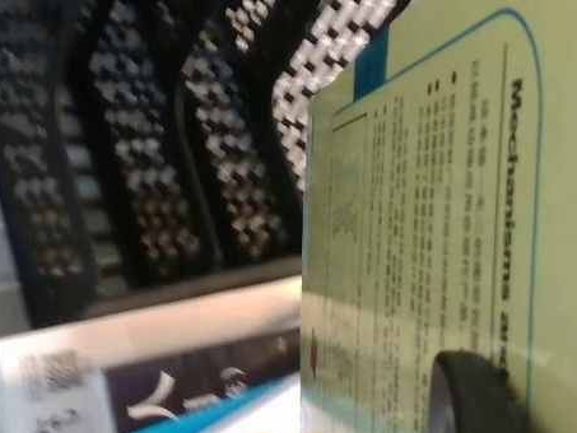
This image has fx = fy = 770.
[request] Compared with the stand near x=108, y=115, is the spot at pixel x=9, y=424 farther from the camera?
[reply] Nope.
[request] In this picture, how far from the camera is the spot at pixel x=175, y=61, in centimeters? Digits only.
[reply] 61.0
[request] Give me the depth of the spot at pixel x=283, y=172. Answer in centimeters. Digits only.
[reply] 62.7
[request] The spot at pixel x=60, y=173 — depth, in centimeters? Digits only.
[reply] 44.0
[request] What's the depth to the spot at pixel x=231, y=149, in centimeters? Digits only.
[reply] 61.3
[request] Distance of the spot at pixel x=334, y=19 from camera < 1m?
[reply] Yep.
